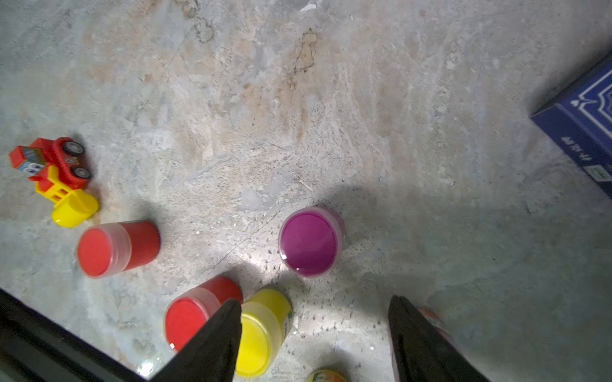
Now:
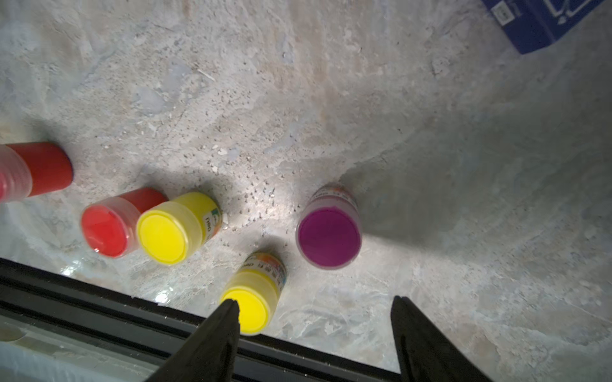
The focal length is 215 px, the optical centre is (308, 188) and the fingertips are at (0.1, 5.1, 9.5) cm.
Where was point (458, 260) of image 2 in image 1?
out of view
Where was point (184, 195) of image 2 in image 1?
[263, 292]
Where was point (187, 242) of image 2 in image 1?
[271, 354]
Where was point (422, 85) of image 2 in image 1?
[516, 221]
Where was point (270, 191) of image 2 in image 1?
[350, 301]
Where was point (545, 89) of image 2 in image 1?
out of view
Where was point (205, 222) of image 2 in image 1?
[284, 329]
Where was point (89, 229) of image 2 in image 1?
[173, 324]
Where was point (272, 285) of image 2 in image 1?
out of view
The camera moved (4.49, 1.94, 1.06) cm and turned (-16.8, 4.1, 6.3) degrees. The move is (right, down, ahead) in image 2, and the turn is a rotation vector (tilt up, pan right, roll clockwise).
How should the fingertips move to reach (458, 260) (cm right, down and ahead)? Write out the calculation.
Same point in image 1: out of view, so can't triangulate
Depth ≈ 13.5 cm
Right of the camera ≈ 9.4 cm
Down from the camera ≈ 4.2 cm
From the fingertips = (right, down, depth) - fingertips = (9.4, 4.2, 13.5) - (0.1, 5.1, 9.5) = (9.3, -0.9, 4.0) cm
Would the fingertips close on that exact spot? no
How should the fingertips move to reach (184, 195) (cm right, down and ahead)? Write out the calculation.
Same point in image 1: (263, 292)
Lens distortion: small
With the camera's turn undone = (263, 292) rotated by (16.8, -4.1, -6.3) degrees = (259, 228)
Shift in x = 259 - 184 = 75 px
Pixels from centre = 259 - 308 = -49 px
Depth = (focal length × move right - pixels from centre × move ahead) / shift = (215 × 4.49 - (-49) × 1.06) / 75 = (965.35 - (-51.94)) / 75 = 1017.29 / 75 = 13.6 cm
Right of the camera = (x - centre x) × depth / focal length = (184 - 308) × 13.6 / 215 = -7.8 cm
Down from the camera = (y - centre y) × depth / focal length = (195 - 188) × 13.6 / 215 = 0.4 cm
From the fingertips = (right, down, depth) - fingertips = (-7.8, 0.4, 13.6) - (0.1, 5.1, 9.5) = (-7.9, -4.7, 4.1) cm
Would the fingertips close on that exact spot? no
